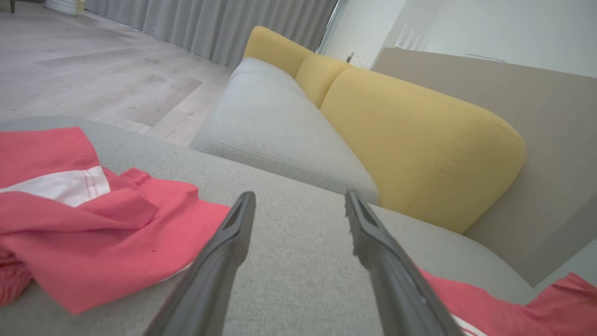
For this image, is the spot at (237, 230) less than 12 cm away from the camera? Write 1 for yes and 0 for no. 1
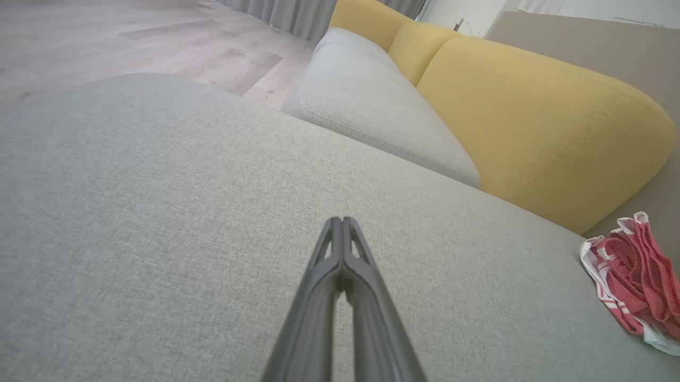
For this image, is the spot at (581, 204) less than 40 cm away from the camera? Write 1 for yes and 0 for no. 0
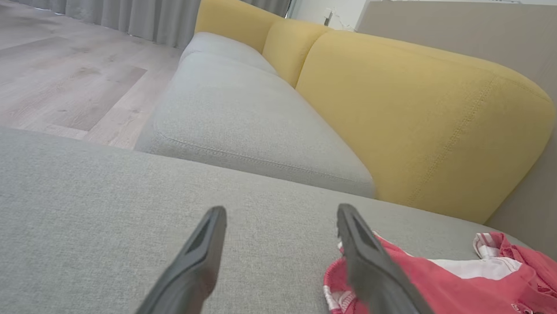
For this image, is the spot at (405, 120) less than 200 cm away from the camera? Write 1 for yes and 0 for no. 1
